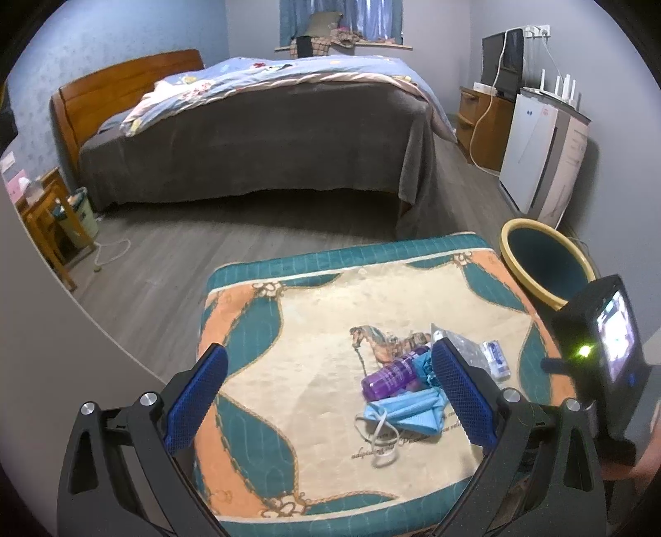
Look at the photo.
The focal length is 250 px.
the bed seen at (256,136) observed depth (cm): 71.5
distant one of the table seen at (289,314), pixel (353,212): pixel (353,212)
measured depth of pixel (453,330) (cm): 31.8
the purple bottle seen at (391,374) camera distance (cm): 25.4
depth to pixel (447,190) (cm): 106.9
